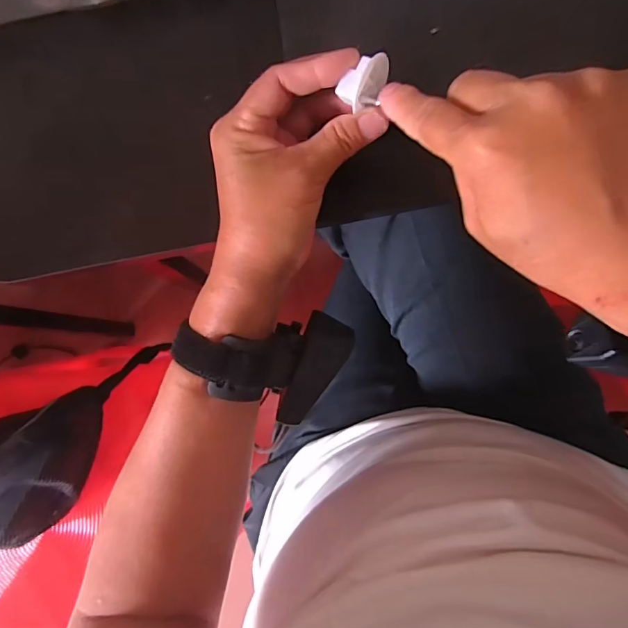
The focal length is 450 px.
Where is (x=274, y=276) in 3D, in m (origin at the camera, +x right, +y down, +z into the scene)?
(-0.021, -0.021, 0.242)

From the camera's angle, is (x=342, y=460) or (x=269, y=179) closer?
(x=269, y=179)

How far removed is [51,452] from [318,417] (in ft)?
1.028

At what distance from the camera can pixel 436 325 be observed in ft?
1.321

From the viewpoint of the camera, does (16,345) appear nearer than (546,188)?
No

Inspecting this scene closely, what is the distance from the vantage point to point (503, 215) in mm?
184

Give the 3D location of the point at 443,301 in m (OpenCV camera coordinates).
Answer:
(0.111, -0.012, 0.392)

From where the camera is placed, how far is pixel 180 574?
246mm

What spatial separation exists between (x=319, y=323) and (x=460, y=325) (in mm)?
160

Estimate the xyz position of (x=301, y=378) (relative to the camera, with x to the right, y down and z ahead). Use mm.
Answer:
(-8, 39, 278)

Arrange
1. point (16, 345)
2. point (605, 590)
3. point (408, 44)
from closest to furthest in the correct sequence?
point (605, 590) < point (408, 44) < point (16, 345)

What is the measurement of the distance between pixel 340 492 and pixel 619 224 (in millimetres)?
250

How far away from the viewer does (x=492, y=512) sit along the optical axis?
25.5 cm

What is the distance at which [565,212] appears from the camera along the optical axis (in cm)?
17.4

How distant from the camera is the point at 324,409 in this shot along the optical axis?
1.421 feet

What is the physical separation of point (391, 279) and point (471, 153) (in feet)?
0.796

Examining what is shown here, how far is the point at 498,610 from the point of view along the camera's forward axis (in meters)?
0.207

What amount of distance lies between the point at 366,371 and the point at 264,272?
0.238m

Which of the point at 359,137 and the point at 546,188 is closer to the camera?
the point at 546,188

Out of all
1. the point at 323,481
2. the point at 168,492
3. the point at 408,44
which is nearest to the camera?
the point at 168,492

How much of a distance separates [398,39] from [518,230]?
0.587ft

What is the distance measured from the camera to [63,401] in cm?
52.4

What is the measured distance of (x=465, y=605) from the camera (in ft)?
0.693
